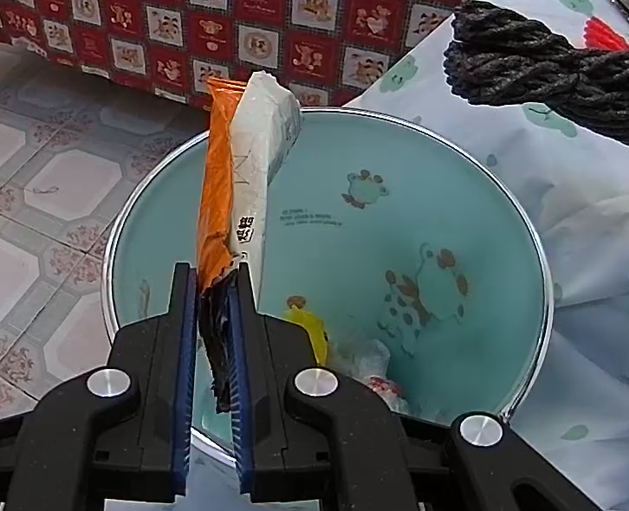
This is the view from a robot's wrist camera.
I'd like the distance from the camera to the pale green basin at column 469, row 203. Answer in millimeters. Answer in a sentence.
The distance from the camera to the pale green basin at column 469, row 203 is 312 mm.
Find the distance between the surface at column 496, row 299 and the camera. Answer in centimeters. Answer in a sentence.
Relative to the camera, the surface at column 496, row 299 sits at a depth of 29.7 cm.
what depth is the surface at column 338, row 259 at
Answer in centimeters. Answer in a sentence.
The surface at column 338, row 259 is at a depth of 40.7 cm.
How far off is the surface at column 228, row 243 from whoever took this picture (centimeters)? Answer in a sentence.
The depth of the surface at column 228, row 243 is 12.2 cm.
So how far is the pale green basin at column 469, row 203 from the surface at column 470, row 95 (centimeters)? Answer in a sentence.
The direct distance between the pale green basin at column 469, row 203 and the surface at column 470, row 95 works out to 14.3 cm.
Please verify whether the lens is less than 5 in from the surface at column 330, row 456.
yep
